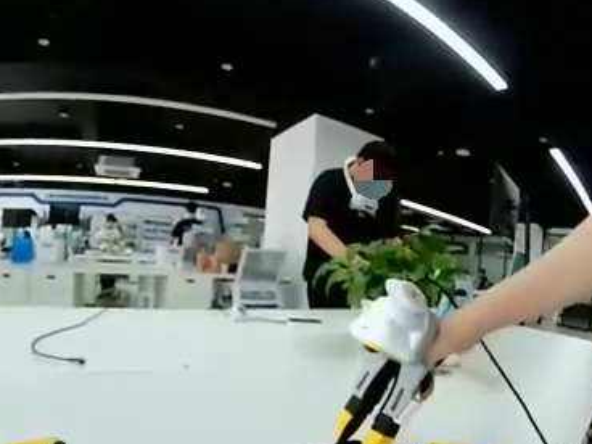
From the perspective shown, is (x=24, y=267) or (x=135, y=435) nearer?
(x=135, y=435)

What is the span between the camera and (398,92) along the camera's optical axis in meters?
2.87

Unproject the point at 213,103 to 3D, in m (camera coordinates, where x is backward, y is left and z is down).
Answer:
(-3.250, 0.795, -1.224)

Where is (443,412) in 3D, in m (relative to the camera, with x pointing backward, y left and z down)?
(-0.456, -0.253, 0.294)

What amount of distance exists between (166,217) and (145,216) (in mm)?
318

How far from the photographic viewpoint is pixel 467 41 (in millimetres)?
1819

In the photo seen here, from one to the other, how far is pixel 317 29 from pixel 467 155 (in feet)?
8.04

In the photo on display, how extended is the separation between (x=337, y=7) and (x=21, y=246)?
10.479 feet

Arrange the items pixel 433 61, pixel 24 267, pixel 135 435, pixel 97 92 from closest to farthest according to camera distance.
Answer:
1. pixel 135 435
2. pixel 24 267
3. pixel 433 61
4. pixel 97 92

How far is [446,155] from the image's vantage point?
3.85 m

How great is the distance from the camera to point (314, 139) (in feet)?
10.67

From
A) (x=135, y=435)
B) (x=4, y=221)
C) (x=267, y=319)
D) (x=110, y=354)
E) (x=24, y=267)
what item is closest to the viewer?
(x=135, y=435)

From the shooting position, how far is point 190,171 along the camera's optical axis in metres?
4.85

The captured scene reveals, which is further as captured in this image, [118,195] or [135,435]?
[118,195]

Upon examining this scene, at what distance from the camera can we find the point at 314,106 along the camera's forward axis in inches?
129.74

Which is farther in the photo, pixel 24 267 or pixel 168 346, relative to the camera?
pixel 24 267

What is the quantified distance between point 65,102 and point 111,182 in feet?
6.29

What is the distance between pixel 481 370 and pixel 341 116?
122.65 inches

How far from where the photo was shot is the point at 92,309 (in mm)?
924

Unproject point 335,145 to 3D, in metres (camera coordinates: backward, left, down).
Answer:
(-3.274, -0.394, -0.751)

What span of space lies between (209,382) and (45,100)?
3676 mm

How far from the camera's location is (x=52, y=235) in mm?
2668

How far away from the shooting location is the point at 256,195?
5.16 m
